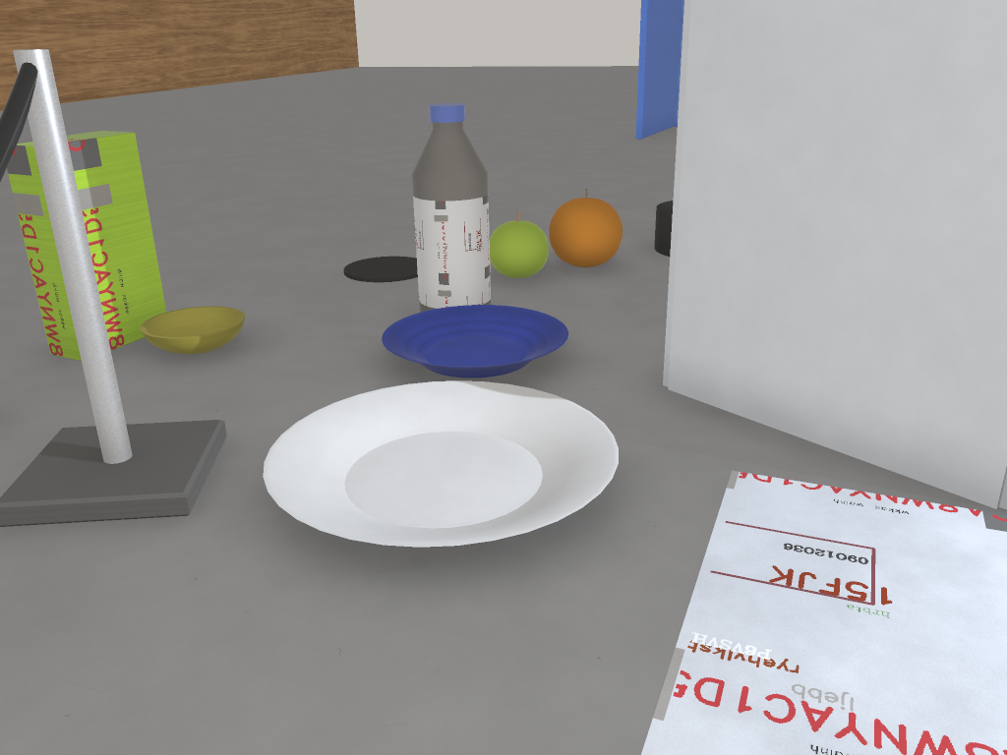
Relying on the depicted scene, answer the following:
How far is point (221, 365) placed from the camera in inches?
27.16

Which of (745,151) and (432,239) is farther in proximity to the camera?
(432,239)

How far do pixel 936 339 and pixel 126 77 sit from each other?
3582 millimetres

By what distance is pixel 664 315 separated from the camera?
0.79 m

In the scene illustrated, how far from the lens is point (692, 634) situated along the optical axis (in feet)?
1.24

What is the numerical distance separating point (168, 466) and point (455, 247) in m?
0.33

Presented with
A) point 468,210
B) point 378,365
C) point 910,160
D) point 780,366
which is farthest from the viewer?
point 468,210

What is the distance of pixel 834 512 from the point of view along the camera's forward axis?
1.539 ft

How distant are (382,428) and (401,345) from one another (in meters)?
0.14

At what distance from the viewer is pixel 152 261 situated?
2.454 feet

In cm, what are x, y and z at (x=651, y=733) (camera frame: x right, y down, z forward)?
(5.6, 13.5, 32.7)

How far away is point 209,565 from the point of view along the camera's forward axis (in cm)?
43.4

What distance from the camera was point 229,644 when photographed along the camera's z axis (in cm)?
37.9

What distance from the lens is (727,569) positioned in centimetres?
42.3

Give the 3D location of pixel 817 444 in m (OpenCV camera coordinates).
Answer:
(0.198, 0.042, 0.544)

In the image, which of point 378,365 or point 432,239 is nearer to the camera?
point 378,365

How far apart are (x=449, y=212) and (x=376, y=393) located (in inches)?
8.54
